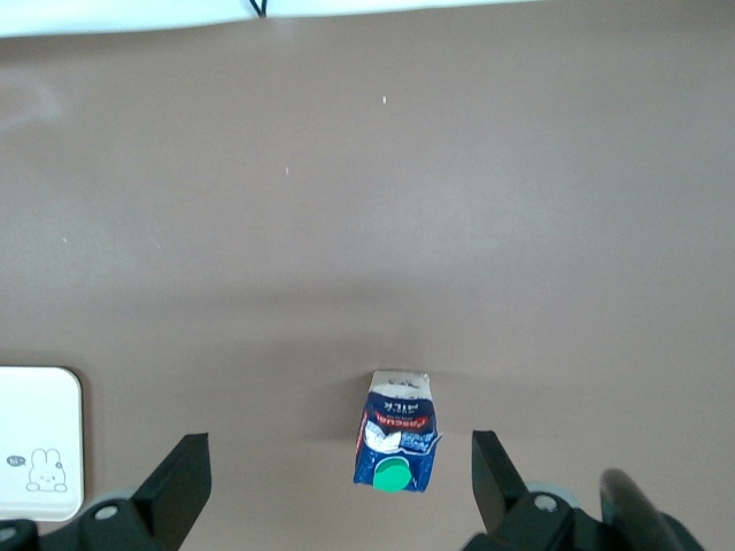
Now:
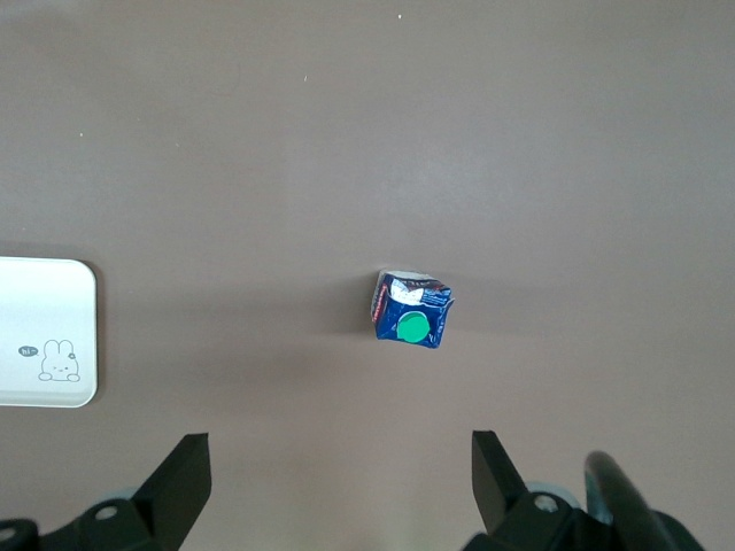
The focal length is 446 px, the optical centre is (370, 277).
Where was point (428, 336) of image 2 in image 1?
[412, 482]
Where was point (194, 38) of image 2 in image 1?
[171, 136]
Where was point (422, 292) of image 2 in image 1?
[399, 437]
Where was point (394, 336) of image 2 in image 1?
[371, 484]
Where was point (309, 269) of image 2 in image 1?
[297, 371]
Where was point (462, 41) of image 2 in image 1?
[452, 121]
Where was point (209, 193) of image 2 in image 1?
[191, 294]
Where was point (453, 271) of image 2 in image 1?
[454, 369]
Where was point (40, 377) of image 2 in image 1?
[28, 487]
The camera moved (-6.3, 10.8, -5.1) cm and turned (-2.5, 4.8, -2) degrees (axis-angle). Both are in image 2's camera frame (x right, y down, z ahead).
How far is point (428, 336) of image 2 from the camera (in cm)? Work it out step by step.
Match in image 1: (412, 482)
Lens distortion: small
Corrected for the turn = (412, 482) rotated by (2.5, -4.8, 2) degrees = (367, 459)
Shift in y = 459 - 336 = 123 px
Pixels from centre = 459 - 277 = 182 px
Depth = (focal length × move down - pixels from centre × move ahead) / shift = (446 × 10.8 - 182 × (-5.1)) / 123 = (4816.8 - (-928.2)) / 123 = 5745 / 123 = 46.7 cm
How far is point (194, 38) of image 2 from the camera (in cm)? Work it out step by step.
Match in image 1: (171, 136)
Lens distortion: small
Corrected for the turn = (171, 136) rotated by (2.5, -4.8, 2) degrees = (127, 100)
Shift in x = 127 - 194 = -67 px
Pixels from centre = 127 - 370 = -243 px
Depth = (focal length × move right - pixels from centre × move ahead) / shift = (446 × (-6.3) - (-243) × (-5.1)) / (-67) = (-2809.8 - 1239.3) / (-67) = -4049.1 / (-67) = 60.4 cm
